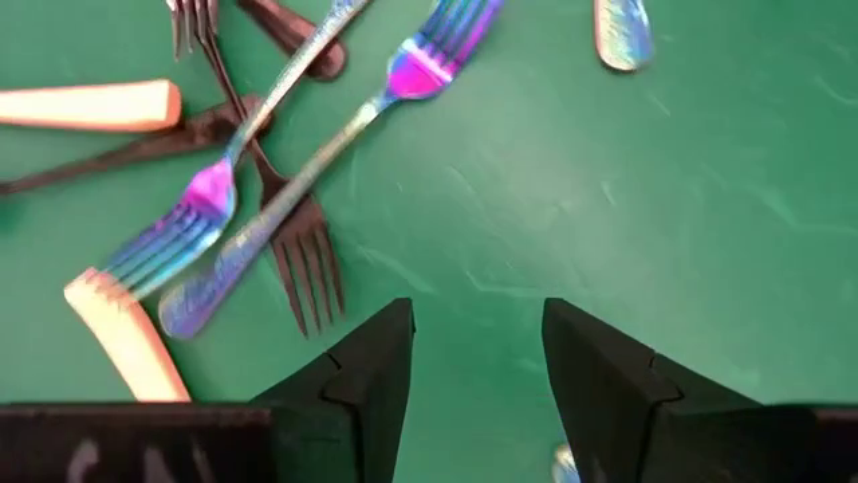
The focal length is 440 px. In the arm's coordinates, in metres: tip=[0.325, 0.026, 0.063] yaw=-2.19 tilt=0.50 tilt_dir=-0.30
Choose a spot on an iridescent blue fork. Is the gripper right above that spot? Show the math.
Iridescent blue fork: pixel (433, 52)
Where the gripper would land: (489, 309)
Offset right in the picture ≈ -0.022 m
Offset up in the picture ≈ 0.105 m
Picture right, in the arm's axes = (cos(yaw), sin(yaw)) = (cos(-2.19), sin(-2.19)) = (-0.580, -0.814)
Picture up, in the arm's axes = (-sin(yaw), cos(yaw)) = (0.814, -0.580)
Move = offset right × picture right + offset up × picture up = -0.022 × (-0.580, -0.814) + 0.105 × (0.814, -0.580) = (0.098, -0.043) m
Goal = tip + move = (0.325, 0.026) + (0.098, -0.043) = (0.423, -0.017) m
Distance to move = √(0.098² + (-0.043)²) = 0.107 m
Lined up (within 0.02 m)? 0.107 ≥ 0.02, so no
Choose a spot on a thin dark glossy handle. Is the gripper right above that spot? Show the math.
Thin dark glossy handle: pixel (287, 27)
Where the gripper would land: (489, 309)
Offset right in the picture ≈ -0.087 m
Offset up in the picture ≈ 0.122 m
Picture right, in the arm's axes = (cos(yaw), sin(yaw)) = (cos(-2.19), sin(-2.19)) = (-0.580, -0.814)
Picture up, in the arm's axes = (-sin(yaw), cos(yaw)) = (0.814, -0.580)
Move = offset right × picture right + offset up × picture up = -0.087 × (-0.580, -0.814) + 0.122 × (0.814, -0.580) = (0.150, 0.000) m
Goal = tip + move = (0.325, 0.026) + (0.150, 0.000) = (0.475, 0.026) m
Distance to move = √(0.150² + 0.000²) = 0.150 m
Lined up (within 0.02 m)? 0.150 ≥ 0.02, so no
